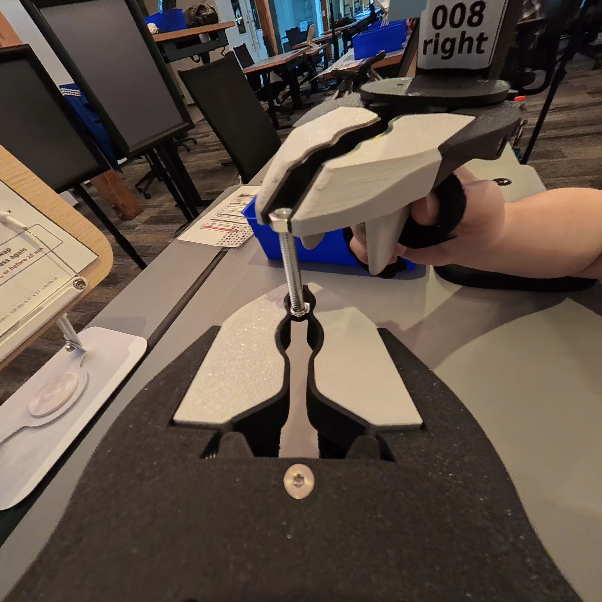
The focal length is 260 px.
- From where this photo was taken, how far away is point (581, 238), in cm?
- Its depth is about 23.1 cm.
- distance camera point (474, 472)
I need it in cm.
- That's 5.5 cm.
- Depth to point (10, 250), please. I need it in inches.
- Maybe 10.4 in.
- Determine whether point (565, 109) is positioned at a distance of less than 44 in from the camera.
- Nope
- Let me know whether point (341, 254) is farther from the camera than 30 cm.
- Yep
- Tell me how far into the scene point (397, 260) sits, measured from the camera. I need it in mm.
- Close to 188 mm.
